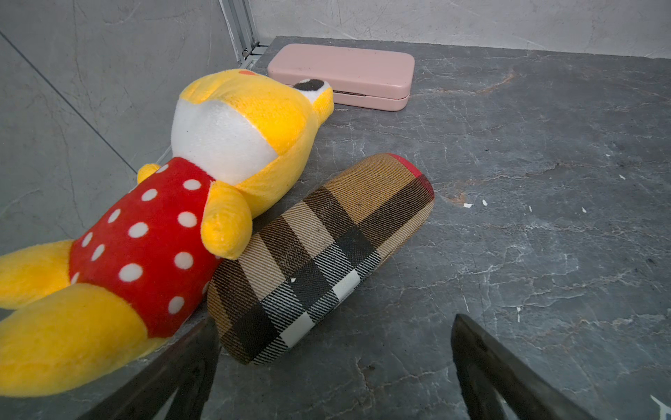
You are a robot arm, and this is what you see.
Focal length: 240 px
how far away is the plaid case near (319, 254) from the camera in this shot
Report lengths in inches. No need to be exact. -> 5 in
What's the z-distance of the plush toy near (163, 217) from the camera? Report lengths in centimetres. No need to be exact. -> 12 cm
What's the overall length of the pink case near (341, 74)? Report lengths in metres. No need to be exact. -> 0.16 m
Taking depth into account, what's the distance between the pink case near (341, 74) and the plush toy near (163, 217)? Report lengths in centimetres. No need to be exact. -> 21 cm
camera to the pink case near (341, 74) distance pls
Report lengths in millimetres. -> 245 mm
